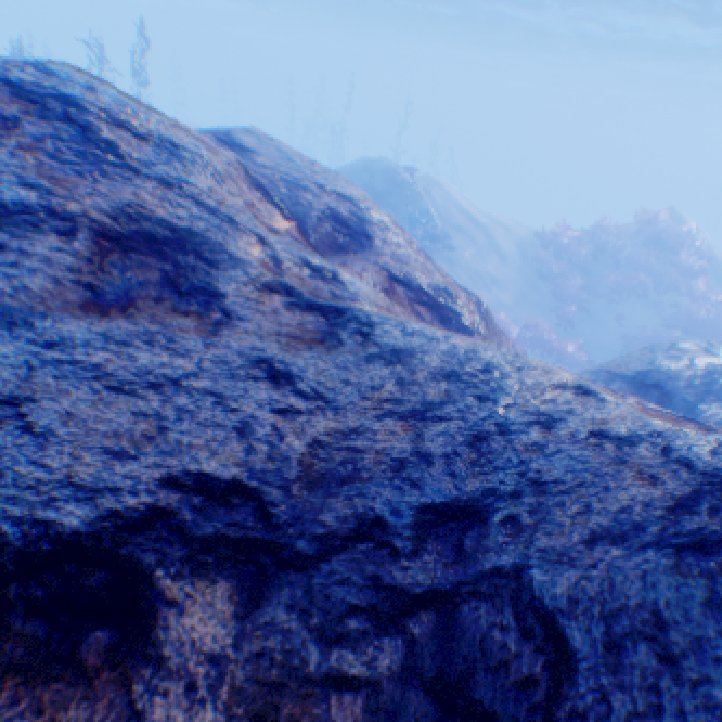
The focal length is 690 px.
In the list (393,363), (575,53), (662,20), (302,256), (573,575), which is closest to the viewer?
(573,575)

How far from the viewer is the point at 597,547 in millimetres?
3198

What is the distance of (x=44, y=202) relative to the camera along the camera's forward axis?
3950 mm

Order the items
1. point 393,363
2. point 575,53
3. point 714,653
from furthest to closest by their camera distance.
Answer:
point 575,53 > point 393,363 > point 714,653

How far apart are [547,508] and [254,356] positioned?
5.70 feet

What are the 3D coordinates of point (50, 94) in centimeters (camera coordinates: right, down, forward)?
(-180, -154, 470)

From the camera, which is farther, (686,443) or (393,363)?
(393,363)

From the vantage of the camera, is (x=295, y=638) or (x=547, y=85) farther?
(x=547, y=85)

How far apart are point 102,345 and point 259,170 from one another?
375 centimetres

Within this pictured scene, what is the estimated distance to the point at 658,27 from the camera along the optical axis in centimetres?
3577

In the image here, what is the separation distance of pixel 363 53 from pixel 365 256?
7552 centimetres

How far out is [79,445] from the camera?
3.14 metres

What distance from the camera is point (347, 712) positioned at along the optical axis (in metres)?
2.77

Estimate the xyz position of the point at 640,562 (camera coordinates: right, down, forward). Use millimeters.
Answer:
(1343, 971, 3080)

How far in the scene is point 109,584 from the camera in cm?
287

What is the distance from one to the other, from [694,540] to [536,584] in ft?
2.66

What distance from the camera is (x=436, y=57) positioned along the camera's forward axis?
67298 millimetres

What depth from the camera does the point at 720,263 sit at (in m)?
24.8

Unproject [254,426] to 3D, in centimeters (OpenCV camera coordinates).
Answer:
(-50, 34, 351)

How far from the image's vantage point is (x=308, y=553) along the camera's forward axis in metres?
3.31

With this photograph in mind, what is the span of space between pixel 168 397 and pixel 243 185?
2294 mm

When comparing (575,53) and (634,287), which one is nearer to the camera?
(634,287)

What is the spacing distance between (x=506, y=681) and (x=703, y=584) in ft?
3.36
